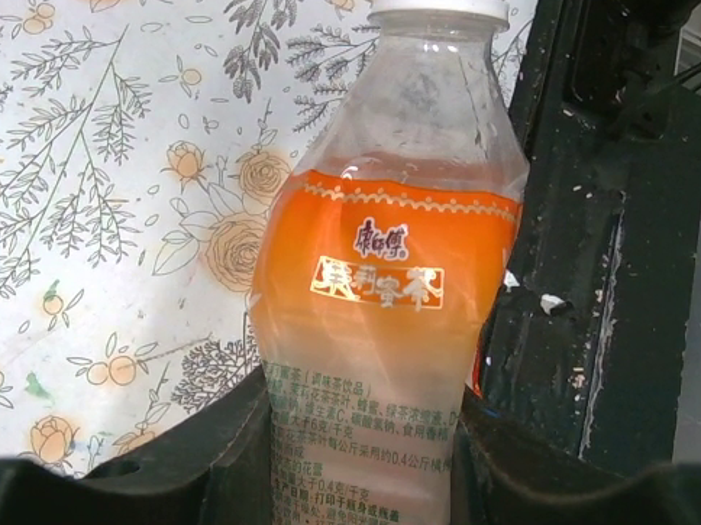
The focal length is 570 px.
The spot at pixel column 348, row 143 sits 11 centimetres from the camera.
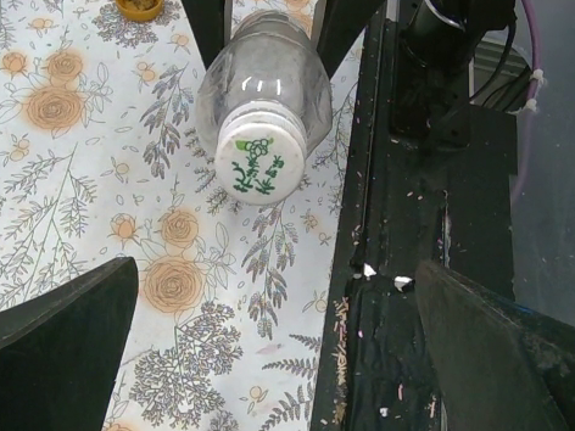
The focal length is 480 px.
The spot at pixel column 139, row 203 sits 35 centimetres from the camera.
